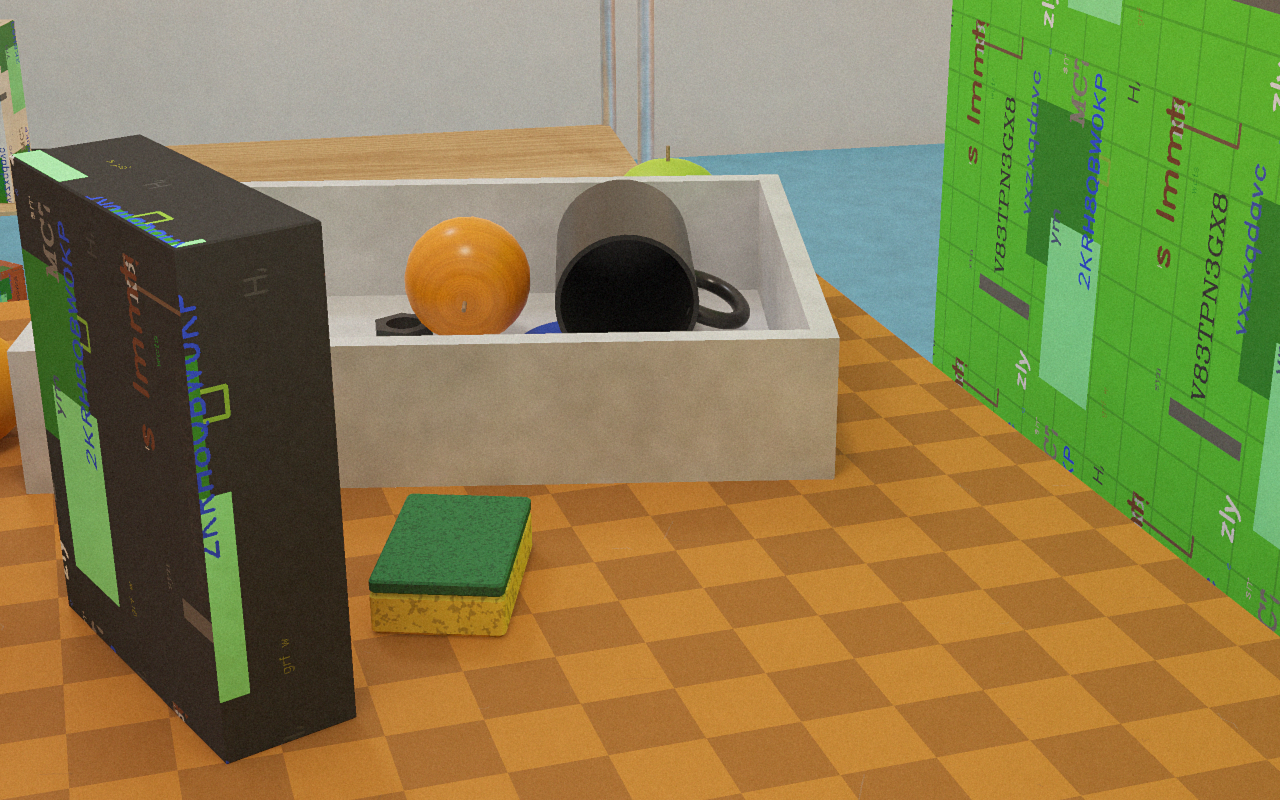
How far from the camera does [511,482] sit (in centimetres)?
94.4

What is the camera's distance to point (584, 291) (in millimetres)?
1164

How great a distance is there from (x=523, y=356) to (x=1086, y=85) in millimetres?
458

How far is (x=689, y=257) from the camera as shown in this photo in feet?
3.535

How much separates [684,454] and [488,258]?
0.191 meters

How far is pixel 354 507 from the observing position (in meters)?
0.921

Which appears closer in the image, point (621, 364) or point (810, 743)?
point (810, 743)

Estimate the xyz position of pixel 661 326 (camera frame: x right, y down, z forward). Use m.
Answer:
(0.013, -0.043, 1.110)

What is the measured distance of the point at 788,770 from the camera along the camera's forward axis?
0.706m

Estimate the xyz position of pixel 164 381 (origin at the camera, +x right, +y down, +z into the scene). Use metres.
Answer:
(-0.168, -0.007, 0.671)

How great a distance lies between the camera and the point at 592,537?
35.01 inches

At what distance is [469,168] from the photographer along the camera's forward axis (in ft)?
7.716

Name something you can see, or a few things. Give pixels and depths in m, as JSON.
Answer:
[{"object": "mug", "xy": [633, 268], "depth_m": 1.162}]

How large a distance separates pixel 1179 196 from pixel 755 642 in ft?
1.491

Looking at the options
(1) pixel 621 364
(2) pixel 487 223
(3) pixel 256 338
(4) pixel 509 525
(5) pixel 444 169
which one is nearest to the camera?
(3) pixel 256 338

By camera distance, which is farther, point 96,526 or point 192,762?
point 96,526

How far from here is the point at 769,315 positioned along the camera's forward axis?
1.138 meters

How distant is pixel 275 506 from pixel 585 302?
0.477 metres
